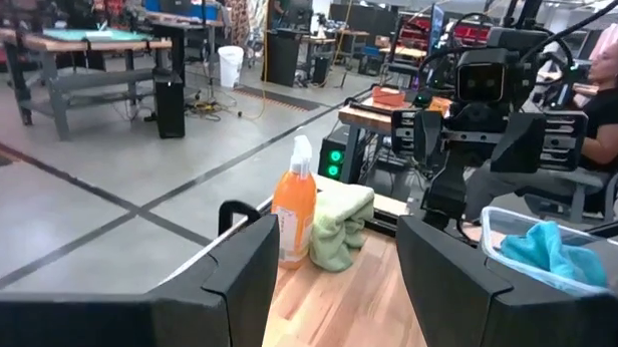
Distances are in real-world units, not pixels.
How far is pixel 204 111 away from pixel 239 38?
2188mm

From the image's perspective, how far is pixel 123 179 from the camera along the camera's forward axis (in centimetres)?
254.1

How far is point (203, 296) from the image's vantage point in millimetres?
57

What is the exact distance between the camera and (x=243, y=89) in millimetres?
5537

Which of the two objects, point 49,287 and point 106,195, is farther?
point 106,195

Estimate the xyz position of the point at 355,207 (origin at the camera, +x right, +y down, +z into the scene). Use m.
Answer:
(0.100, 0.072, 0.693)

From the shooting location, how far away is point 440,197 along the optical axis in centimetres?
65.4

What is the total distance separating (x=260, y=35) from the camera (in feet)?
18.85

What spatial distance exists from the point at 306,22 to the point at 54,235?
16.623 ft

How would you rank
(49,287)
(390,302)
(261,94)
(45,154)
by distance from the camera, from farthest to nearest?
(261,94)
(45,154)
(49,287)
(390,302)

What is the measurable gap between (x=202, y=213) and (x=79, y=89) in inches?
80.34

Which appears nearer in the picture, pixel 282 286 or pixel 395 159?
pixel 282 286

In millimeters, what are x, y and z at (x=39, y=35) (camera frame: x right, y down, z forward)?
(-2380, -1220, 2874)

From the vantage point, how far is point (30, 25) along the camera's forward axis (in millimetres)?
2957

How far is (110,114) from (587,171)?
4319mm

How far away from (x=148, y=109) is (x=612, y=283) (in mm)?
4124

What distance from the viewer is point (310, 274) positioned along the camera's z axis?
24.62 inches

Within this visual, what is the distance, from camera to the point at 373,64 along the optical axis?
19.704 feet

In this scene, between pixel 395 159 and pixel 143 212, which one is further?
pixel 395 159

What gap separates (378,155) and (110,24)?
3274 millimetres

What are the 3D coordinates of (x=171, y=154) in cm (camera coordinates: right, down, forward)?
(-128.7, -17.4, 304.4)

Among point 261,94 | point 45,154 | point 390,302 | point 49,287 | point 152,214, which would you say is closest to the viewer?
point 390,302

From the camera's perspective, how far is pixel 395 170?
2821 mm
